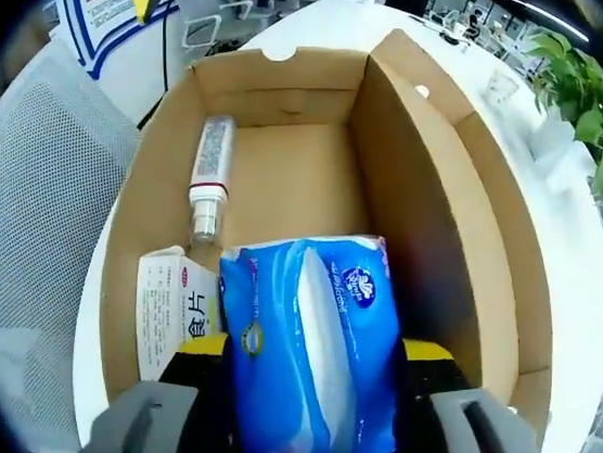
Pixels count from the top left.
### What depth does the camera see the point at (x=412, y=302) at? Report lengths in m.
0.115 meters

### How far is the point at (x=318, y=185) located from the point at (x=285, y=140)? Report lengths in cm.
5.9 centimeters

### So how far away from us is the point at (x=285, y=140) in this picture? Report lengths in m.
0.211 meters

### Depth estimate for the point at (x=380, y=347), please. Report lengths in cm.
9.0 centimeters

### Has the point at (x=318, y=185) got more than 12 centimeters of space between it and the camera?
Yes

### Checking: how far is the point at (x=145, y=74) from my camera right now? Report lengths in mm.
937 millimeters

